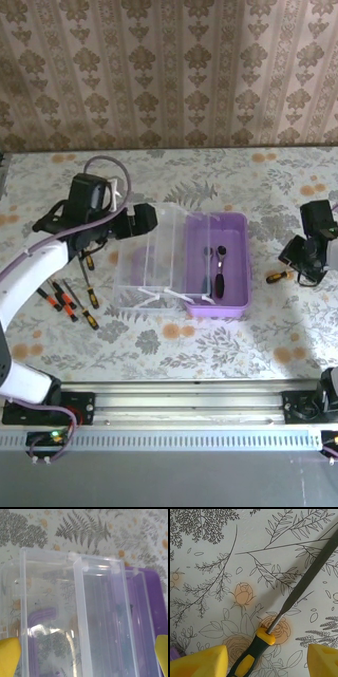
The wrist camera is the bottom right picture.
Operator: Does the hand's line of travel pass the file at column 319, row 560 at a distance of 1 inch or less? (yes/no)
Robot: No.
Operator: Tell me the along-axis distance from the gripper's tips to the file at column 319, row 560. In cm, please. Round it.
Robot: Around 5 centimeters.
